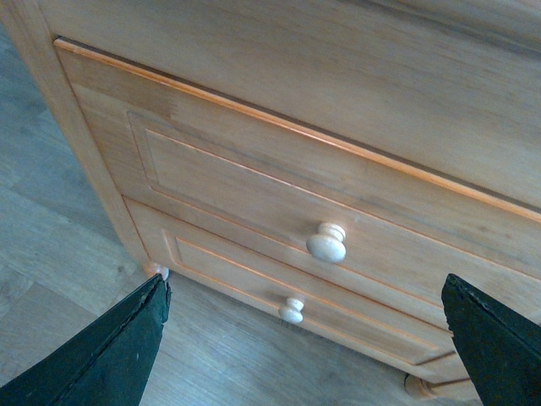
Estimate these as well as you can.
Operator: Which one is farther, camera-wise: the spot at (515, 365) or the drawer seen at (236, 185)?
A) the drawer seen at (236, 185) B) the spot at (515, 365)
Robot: A)
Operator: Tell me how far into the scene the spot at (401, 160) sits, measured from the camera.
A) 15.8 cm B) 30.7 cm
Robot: A)
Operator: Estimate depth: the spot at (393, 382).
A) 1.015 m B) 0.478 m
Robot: B)
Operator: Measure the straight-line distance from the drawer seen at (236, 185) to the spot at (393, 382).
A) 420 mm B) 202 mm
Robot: A)
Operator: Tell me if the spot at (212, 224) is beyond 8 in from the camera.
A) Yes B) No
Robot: A)
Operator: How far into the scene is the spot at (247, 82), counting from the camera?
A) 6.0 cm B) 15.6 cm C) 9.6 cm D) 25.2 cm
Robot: B)
